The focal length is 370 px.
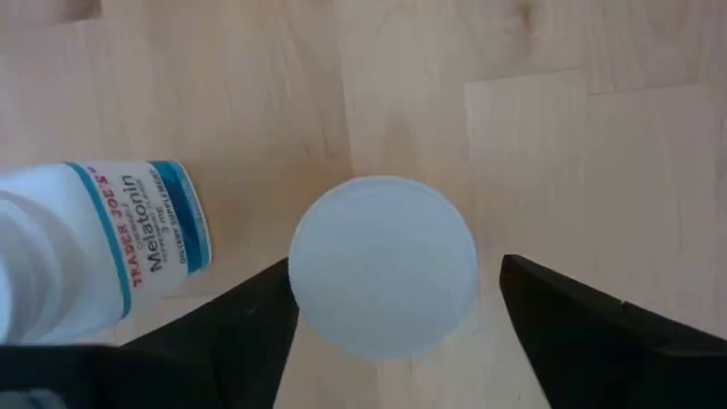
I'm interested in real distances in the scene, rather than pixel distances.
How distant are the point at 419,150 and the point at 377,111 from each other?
2.2cm

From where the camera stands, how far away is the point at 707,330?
0.146 metres

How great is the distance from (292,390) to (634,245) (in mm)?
155

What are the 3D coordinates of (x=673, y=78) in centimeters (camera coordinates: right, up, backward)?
(11.5, 4.7, -13.5)

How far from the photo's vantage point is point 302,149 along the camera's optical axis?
14.9 centimetres

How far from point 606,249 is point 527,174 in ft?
0.144

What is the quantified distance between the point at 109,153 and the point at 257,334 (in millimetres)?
128

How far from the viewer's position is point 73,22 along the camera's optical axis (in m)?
0.148

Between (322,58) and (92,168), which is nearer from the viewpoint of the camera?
(92,168)

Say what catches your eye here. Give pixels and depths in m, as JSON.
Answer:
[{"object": "white melatonin bottle", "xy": [97, 243], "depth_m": 0.097}, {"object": "white-capped bottle", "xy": [383, 267], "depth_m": 0.086}]

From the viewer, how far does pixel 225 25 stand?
144 mm

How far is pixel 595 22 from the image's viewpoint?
135 millimetres

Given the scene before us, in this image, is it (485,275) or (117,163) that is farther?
(485,275)

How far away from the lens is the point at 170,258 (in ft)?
0.423

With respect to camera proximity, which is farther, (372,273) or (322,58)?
(322,58)

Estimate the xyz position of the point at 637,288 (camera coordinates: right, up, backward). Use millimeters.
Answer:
(110, -33, -146)

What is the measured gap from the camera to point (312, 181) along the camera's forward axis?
5.90 inches

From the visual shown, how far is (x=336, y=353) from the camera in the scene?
0.159 meters
